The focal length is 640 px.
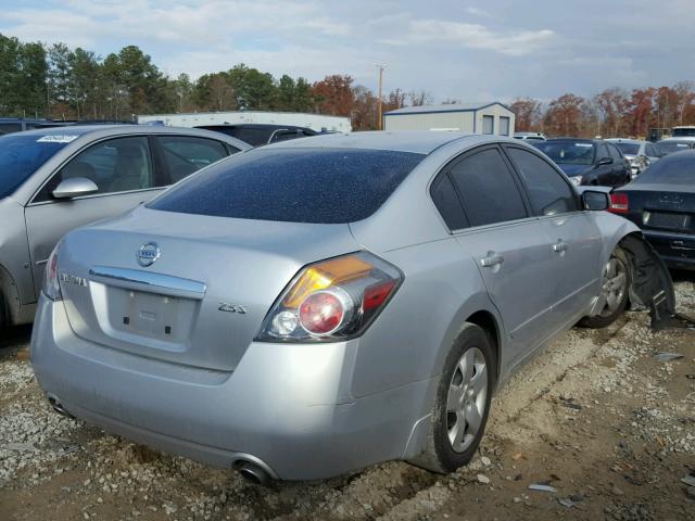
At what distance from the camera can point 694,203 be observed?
6.15 meters

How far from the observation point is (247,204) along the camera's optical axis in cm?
295

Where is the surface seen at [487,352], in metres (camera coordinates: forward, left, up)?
(3.10, -0.68, -0.45)

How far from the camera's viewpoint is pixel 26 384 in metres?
4.09

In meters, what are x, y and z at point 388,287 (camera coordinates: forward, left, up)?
(2.44, -0.16, -0.10)

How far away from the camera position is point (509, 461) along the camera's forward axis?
3213mm

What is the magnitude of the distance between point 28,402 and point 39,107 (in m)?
65.6

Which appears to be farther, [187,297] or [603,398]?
[603,398]

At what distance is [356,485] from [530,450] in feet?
3.20

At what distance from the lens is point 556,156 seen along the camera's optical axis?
12500mm

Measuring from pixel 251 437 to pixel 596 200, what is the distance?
3.32m

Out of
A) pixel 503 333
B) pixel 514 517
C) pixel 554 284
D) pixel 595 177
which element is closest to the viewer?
pixel 514 517

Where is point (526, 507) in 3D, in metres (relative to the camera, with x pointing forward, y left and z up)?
(2.82, -0.79, -1.09)

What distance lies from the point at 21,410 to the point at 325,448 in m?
2.31

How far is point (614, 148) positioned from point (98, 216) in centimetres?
1162

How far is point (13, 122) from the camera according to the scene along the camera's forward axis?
14.3 meters

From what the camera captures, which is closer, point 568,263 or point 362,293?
point 362,293

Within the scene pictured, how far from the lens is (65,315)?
2.81 meters

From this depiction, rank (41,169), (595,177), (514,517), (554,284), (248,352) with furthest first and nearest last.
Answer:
(595,177)
(41,169)
(554,284)
(514,517)
(248,352)

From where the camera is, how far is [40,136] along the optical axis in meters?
5.39

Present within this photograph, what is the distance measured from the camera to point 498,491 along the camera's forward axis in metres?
2.95

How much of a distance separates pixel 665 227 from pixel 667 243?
0.63ft

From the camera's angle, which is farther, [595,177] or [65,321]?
[595,177]
